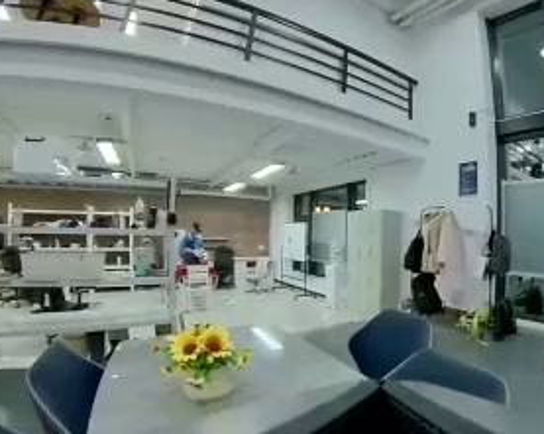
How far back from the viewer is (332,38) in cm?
378.5

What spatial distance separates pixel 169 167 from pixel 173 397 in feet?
20.103

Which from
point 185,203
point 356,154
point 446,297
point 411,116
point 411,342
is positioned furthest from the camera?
point 185,203

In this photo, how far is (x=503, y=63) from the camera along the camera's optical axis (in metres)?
3.145

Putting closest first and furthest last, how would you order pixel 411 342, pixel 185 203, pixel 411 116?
1. pixel 411 342
2. pixel 411 116
3. pixel 185 203

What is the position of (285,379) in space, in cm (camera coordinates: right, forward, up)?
(1.7, 77.1, -44.8)

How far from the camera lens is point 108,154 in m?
4.443

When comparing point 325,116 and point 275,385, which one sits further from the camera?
point 325,116

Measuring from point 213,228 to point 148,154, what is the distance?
240.2 centimetres

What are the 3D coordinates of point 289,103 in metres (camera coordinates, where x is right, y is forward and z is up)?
(0.150, 3.232, 1.242)

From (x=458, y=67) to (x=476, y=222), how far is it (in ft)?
7.839

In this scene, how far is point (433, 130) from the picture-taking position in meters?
3.981

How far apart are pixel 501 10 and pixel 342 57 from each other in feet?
8.184

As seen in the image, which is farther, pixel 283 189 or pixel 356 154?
pixel 283 189

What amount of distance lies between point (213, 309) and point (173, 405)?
520.0 centimetres

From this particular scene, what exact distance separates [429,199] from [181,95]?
11.297 ft

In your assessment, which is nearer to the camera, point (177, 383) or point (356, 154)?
point (177, 383)

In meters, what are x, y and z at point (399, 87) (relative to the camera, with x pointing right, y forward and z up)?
(1.871, 4.202, 2.096)

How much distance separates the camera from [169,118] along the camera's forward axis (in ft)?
13.156

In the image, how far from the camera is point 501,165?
3139 millimetres

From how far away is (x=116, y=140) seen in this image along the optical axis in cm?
420.5

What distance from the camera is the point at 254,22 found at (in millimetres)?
3279

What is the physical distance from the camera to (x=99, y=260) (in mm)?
2680
